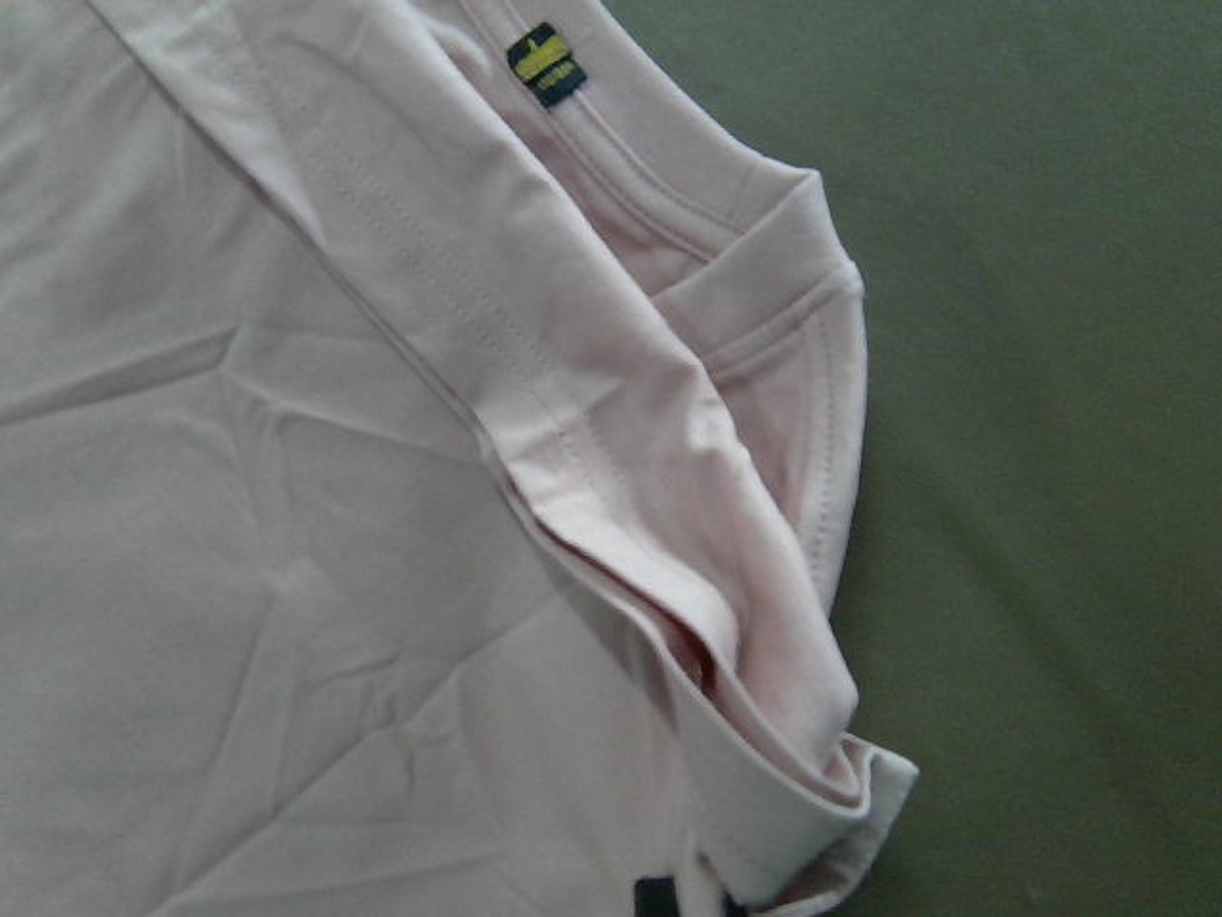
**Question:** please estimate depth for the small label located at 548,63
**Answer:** Close to 193mm.

